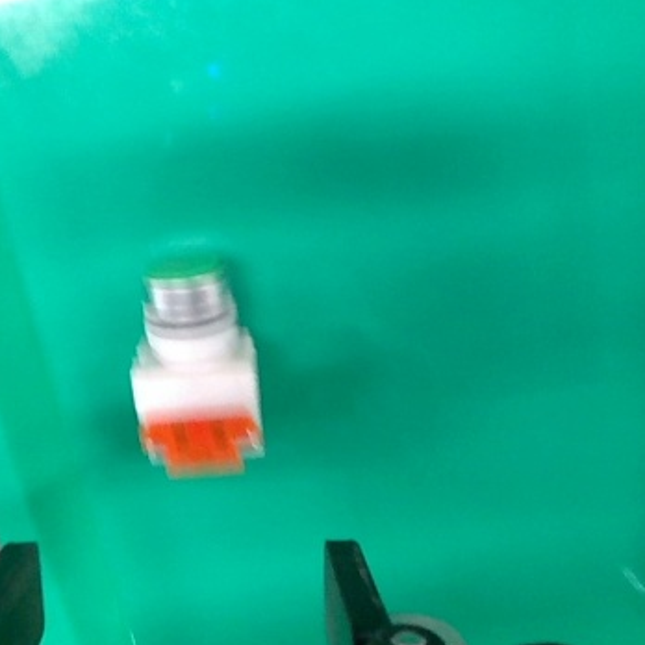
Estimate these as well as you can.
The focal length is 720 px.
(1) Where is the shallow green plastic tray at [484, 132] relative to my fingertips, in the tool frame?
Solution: 3.5 inches right, 4.7 inches up, 2.5 inches forward
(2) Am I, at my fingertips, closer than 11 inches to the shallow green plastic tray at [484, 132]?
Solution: Yes
